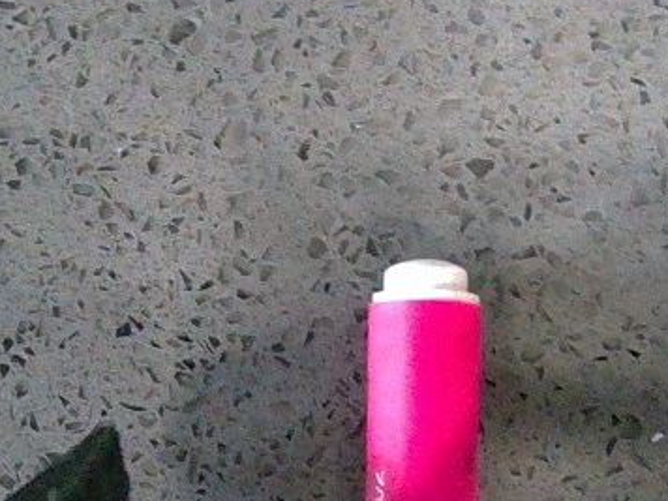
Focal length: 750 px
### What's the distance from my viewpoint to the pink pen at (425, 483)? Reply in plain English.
About 9.3 cm.

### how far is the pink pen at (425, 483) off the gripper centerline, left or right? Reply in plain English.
It's 0.2 cm right.

